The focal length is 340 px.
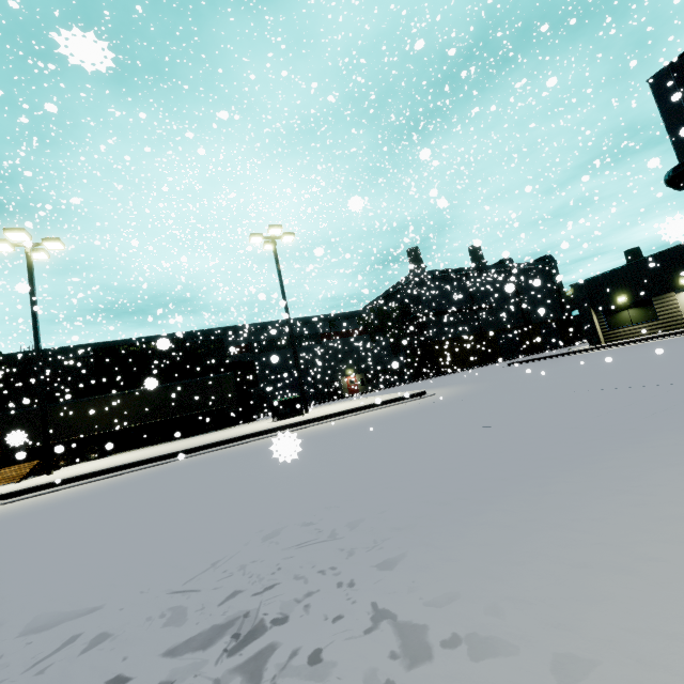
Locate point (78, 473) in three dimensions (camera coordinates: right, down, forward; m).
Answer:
(-7.87, 3.94, 10.22)

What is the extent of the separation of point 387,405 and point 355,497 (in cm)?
1068

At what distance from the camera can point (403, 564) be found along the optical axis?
1929 mm

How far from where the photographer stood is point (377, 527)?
253cm

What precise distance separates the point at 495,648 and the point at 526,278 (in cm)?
6859

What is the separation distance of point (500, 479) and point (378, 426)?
5406 millimetres

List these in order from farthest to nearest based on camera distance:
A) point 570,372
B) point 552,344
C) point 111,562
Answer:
point 552,344
point 570,372
point 111,562

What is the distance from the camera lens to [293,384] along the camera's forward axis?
138 feet

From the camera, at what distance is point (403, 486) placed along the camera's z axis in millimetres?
3320

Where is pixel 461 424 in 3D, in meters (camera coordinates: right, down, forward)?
(2.13, 1.48, 6.11)

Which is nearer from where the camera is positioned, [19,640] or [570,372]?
[19,640]

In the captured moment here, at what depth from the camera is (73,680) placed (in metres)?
1.58

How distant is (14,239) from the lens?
14172mm

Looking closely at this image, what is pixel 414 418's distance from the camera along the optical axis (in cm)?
845

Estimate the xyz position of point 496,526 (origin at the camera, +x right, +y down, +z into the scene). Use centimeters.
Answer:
(97, 115, 214)

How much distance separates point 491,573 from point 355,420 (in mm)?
9639

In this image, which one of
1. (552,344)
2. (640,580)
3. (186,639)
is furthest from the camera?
(552,344)

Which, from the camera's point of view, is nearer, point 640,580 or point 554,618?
point 554,618

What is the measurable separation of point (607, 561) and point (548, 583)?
32 cm

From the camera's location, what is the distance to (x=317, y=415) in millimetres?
14172

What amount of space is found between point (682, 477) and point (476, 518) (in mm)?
1377

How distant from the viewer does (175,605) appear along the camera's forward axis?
2.06 m
